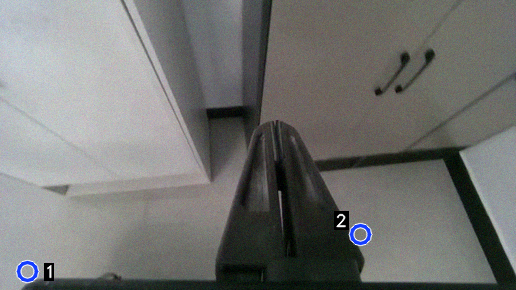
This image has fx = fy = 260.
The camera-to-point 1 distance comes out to 965 mm.
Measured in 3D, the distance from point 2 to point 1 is 1288 mm.
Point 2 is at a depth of 1088 mm.
